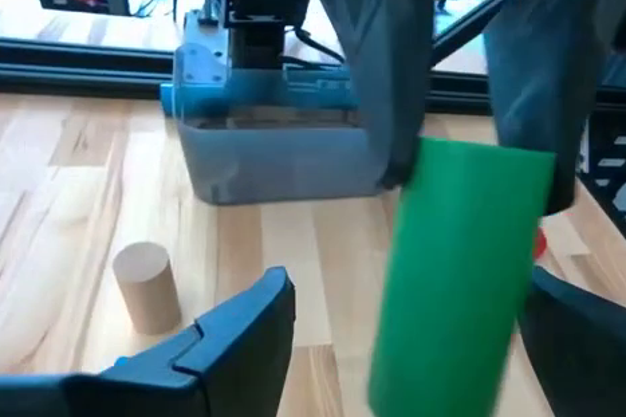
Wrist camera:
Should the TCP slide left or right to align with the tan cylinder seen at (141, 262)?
Left, no doubt.
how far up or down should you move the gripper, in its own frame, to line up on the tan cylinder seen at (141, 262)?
Move the gripper 5.7 centimeters down.
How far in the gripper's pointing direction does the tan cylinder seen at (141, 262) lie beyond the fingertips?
13.1 centimeters or so.
